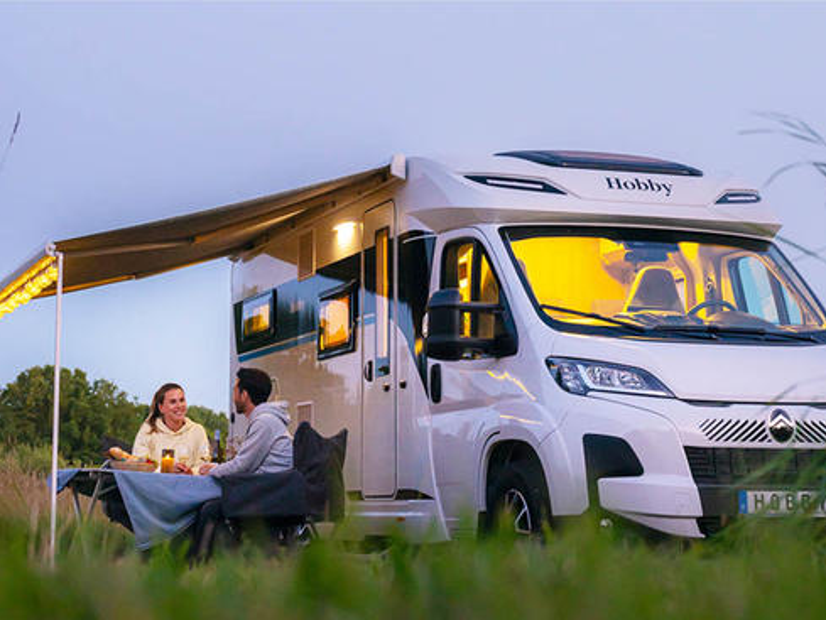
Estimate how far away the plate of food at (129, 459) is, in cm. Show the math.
Endpoints: (107, 451), (158, 469)
Real span ≈ 36.7 cm
Span in the image = √((158 - 107)² + (469 - 451)²) = 54 px
Focal length ≈ 1230 px
Distance from the camera = focal length · real span / span in the image = 1230 · 36.7 / 54 = 835.9 cm
